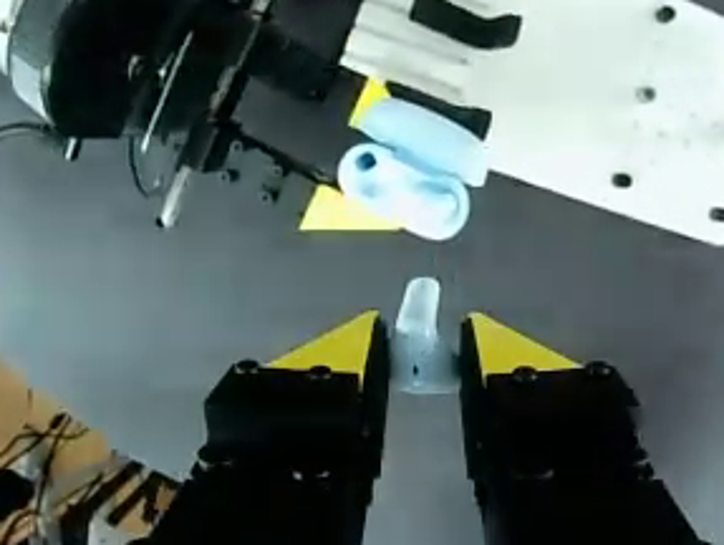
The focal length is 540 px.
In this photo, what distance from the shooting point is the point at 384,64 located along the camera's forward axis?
0.323 m

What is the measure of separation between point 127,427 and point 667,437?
0.427m

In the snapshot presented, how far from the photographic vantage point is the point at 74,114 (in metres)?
0.162

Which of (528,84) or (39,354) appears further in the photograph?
(39,354)

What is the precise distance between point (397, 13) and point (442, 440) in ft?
0.976

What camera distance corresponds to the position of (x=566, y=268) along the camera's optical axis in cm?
33.7

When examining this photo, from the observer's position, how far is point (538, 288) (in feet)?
1.123

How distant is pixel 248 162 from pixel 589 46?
23.3 cm

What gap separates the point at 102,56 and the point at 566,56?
276 millimetres

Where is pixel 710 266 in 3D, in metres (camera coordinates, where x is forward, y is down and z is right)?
(0.323, 0.009, 0.242)

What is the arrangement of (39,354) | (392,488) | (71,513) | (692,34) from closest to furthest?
(692,34), (392,488), (39,354), (71,513)

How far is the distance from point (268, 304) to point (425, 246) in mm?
116

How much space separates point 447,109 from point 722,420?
1.061ft

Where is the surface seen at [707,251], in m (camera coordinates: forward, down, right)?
(0.321, -0.002, 0.239)

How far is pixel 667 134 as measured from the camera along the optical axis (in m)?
0.305

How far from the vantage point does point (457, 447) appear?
37.4 cm

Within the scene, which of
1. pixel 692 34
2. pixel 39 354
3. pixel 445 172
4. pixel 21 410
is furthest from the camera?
pixel 21 410

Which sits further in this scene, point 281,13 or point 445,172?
point 281,13

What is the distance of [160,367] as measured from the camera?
39.7cm

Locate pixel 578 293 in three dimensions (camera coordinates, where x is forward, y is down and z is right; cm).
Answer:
(33.9, 1.9, 14.3)

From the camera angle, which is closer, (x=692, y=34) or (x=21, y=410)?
(x=692, y=34)

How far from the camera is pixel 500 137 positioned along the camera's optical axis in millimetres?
322

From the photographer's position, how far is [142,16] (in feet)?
0.551
